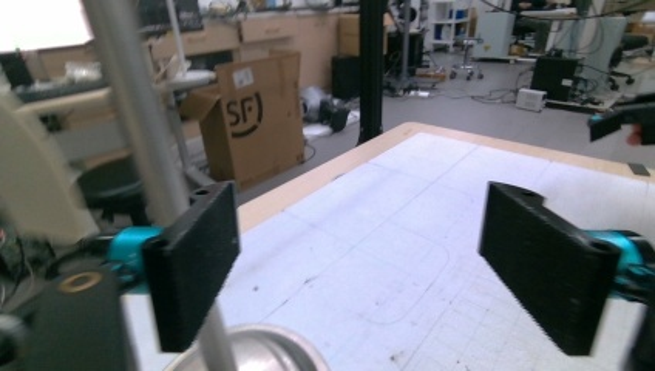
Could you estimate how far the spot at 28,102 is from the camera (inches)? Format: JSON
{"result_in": 45.9}
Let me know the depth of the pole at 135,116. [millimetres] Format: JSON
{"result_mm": 136}
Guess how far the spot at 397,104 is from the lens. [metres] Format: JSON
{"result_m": 3.166}
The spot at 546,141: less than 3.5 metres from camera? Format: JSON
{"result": true}
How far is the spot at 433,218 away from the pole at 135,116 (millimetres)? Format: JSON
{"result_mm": 390}
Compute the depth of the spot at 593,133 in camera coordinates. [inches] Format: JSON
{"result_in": 14.8}
